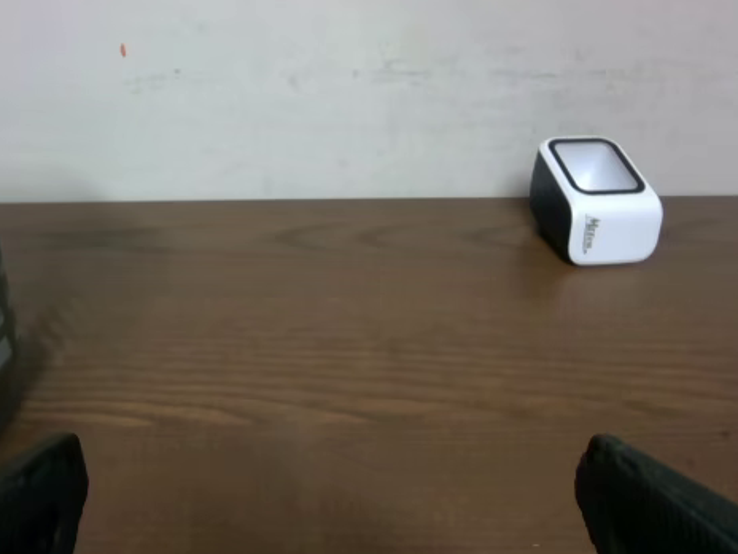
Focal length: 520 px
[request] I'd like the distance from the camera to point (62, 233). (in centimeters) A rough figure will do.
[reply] About 53 cm
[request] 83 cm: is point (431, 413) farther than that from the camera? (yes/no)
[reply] No
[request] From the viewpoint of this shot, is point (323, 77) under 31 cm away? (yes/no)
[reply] No
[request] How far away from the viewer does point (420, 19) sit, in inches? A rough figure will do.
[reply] About 21 in
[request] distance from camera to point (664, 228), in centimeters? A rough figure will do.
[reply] About 58 cm
